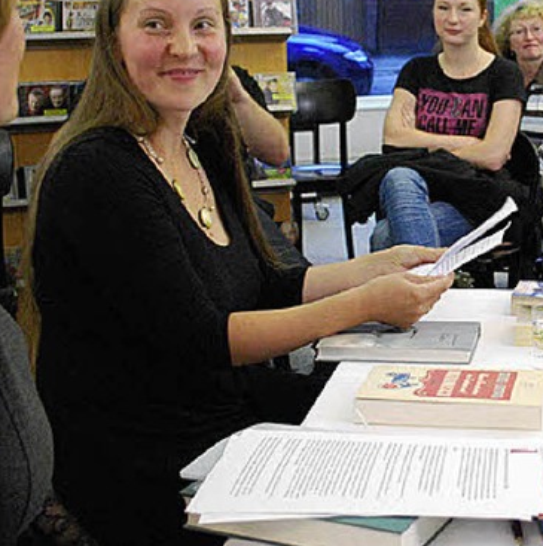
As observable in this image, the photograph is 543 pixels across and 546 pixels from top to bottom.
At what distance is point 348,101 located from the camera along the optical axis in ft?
17.8

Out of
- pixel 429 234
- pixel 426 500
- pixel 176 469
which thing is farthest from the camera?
pixel 429 234

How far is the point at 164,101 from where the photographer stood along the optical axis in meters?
1.89

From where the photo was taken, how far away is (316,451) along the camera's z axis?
1254mm

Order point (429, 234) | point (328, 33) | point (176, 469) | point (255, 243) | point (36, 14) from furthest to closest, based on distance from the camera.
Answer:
point (328, 33), point (36, 14), point (429, 234), point (255, 243), point (176, 469)

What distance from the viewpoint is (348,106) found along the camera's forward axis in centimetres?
542

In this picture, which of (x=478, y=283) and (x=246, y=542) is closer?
(x=246, y=542)

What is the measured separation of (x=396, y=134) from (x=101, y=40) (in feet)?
7.56

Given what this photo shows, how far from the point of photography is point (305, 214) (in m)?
7.35

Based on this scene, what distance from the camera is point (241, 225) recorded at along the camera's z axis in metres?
2.07

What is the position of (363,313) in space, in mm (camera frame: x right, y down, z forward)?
(146, 63, 1746)

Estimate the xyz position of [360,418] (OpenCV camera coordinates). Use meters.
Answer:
(0.11, 0.19, 1.42)

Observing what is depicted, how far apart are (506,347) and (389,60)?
21.6 ft

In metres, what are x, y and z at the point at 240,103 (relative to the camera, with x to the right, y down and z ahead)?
(-0.11, -0.59, 3.80)

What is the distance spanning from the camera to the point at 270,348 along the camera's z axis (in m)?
1.71

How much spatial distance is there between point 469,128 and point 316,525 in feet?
10.2

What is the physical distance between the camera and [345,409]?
1.48m

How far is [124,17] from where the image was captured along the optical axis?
1903 millimetres

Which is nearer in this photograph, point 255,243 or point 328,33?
point 255,243

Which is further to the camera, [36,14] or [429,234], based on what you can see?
[36,14]

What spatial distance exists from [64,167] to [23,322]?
0.30 meters

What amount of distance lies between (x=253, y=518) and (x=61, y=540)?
1.14 ft

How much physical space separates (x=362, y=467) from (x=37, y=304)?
0.74m
